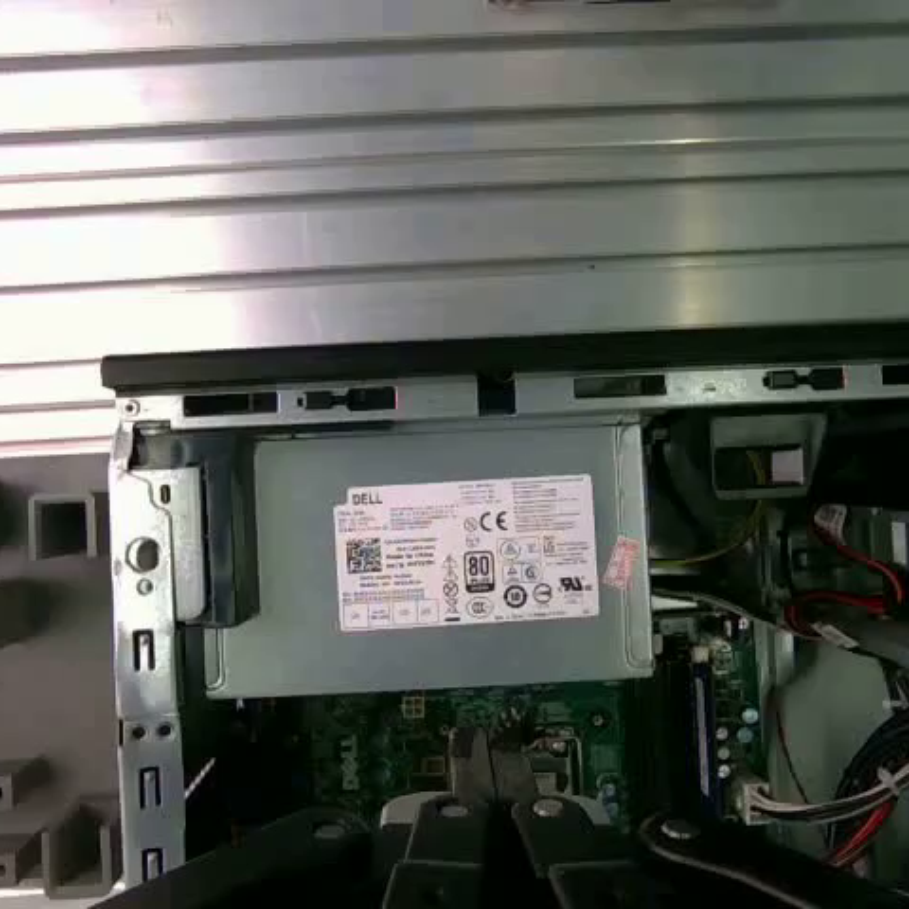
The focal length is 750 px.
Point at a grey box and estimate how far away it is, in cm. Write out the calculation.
Location: (294, 648)
Edges: (417, 428), (430, 687)
Size in pixels = sqrt((430 - 417)^2 + (687 - 428)^2) = 259 px
Actual size ≈ 7.7 cm
Depth = focal length * actual size / size in pixels = 750 * 7.7 / 259 = 22.3 cm
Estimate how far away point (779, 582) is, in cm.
36.6
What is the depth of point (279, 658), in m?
0.221
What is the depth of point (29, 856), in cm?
35.1
